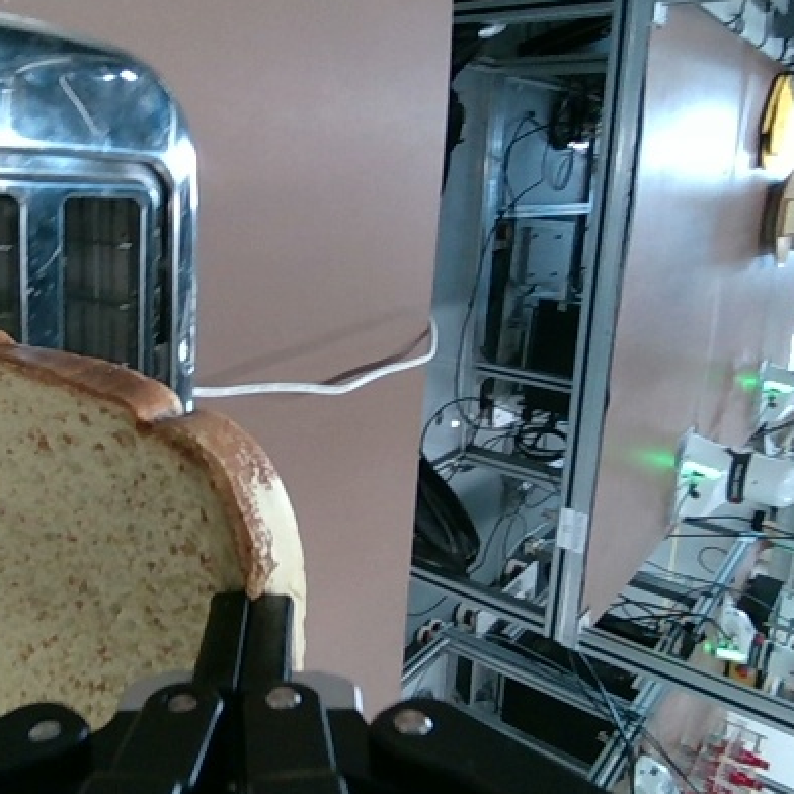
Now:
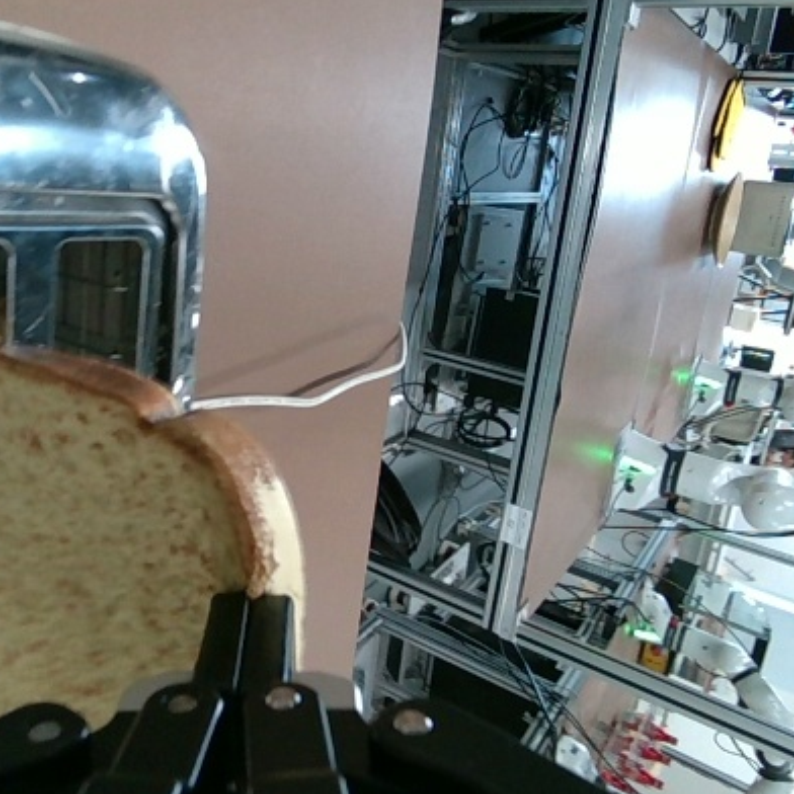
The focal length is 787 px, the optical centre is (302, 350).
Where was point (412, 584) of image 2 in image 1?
[472, 595]
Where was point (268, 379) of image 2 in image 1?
[298, 368]
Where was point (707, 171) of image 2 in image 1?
[758, 169]
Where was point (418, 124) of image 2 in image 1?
[435, 126]
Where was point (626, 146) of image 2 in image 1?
[663, 145]
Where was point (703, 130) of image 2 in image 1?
[750, 127]
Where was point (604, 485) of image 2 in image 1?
[667, 491]
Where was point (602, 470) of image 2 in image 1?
[664, 476]
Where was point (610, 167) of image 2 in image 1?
[646, 166]
